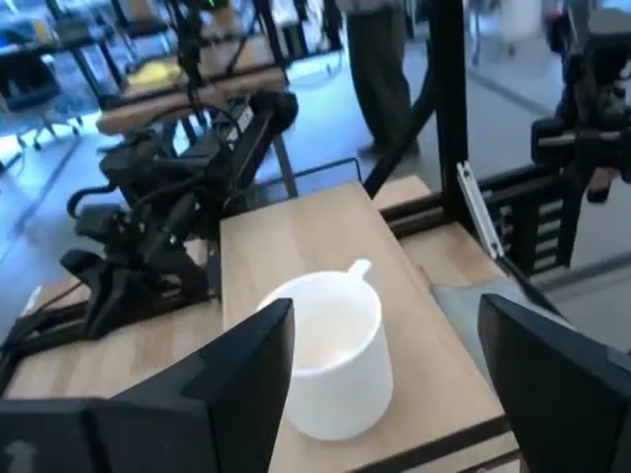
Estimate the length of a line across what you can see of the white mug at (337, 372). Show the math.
Physical span ≈ 11.2 cm
Edge pixels: (312, 273), (354, 436)
Span in the image = √((354 - 312)² + (436 - 273)²) = 168 px
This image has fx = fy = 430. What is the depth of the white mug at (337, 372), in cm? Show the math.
Distance = focal length × physical span / span in the image = 430 × 11.2 / 168 = 28.7 cm
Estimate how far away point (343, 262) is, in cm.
45.8
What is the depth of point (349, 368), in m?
0.246
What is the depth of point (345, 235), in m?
0.496
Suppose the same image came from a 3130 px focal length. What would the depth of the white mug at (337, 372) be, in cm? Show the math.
Distance = focal length × physical span / span in the image = 3130 × 11.2 / 168 = 208.7 cm
